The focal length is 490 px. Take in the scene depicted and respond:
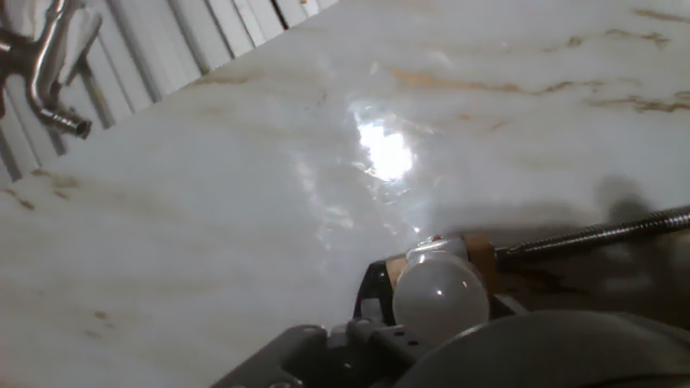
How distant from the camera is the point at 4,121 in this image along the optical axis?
1.307 ft

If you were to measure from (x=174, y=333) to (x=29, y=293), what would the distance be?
0.414ft

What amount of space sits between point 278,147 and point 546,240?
203 millimetres

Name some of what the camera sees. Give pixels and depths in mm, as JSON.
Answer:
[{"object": "bulb", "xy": [439, 293], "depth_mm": 233}]

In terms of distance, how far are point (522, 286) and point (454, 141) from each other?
11.3 centimetres

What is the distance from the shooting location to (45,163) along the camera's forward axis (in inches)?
15.50

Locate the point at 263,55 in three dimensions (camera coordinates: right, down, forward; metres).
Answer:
(-0.067, -0.107, 0.371)

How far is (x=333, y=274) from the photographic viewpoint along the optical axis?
0.364 metres

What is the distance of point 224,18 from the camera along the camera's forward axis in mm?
376

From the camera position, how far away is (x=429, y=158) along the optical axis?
35.4cm

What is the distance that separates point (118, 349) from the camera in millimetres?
385

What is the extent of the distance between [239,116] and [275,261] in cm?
11.3

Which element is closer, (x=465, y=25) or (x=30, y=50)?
(x=465, y=25)

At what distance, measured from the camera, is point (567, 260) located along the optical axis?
343 millimetres

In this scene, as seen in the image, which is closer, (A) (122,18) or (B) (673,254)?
(B) (673,254)

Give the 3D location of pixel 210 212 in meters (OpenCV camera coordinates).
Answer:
(-0.109, 0.013, 0.375)

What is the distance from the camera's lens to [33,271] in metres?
0.394
